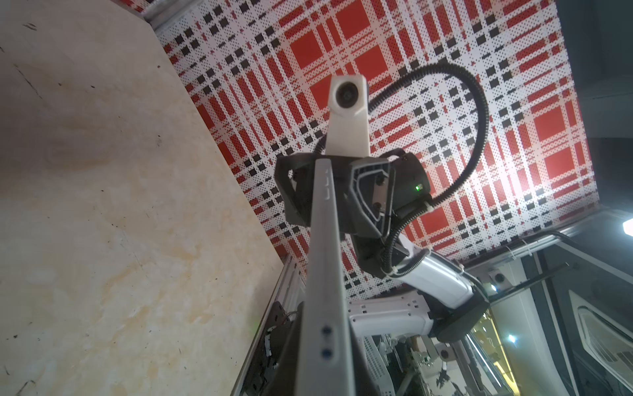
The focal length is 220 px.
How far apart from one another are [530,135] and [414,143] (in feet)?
1.044

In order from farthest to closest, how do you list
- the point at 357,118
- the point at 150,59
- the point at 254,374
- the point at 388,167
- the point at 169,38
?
the point at 169,38 > the point at 150,59 > the point at 254,374 > the point at 357,118 > the point at 388,167

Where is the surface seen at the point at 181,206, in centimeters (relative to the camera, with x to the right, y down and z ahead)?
(-25.7, 1.9, 41.0)

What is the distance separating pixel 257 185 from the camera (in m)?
0.708

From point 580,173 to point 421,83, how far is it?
1.722ft

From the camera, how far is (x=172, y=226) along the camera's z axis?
0.373m

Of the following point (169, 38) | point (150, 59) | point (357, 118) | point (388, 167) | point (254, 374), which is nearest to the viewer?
point (388, 167)

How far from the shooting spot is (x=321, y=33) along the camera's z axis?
60.0cm

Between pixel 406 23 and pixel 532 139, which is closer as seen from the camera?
pixel 406 23

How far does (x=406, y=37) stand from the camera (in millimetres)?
588

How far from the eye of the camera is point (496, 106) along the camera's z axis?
2.014ft

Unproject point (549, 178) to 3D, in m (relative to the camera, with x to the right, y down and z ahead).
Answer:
(0.667, -0.049, 0.649)

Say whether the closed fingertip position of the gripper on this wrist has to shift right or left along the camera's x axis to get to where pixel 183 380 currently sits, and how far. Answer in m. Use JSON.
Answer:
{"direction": "left", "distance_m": 0.180}

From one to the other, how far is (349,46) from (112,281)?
2.184 feet

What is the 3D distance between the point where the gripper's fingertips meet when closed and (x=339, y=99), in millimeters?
187

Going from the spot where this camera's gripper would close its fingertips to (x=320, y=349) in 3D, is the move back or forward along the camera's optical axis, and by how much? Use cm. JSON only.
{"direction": "back", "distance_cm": 3.9}

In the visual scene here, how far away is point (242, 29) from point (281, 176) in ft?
2.107

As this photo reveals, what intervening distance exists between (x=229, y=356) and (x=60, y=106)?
1.357 ft

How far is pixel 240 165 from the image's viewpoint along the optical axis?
697mm

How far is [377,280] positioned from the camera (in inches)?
30.17

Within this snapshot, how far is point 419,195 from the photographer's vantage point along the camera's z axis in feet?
0.908

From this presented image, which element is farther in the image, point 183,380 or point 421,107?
point 421,107

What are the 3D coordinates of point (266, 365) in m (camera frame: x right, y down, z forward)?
(-0.103, 0.296, 0.416)

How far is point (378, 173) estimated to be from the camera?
17.9 centimetres

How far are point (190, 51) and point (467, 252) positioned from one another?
3.325 feet

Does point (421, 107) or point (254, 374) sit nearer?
point (254, 374)

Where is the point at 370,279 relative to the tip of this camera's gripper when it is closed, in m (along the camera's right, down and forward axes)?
(0.168, 0.215, 0.668)
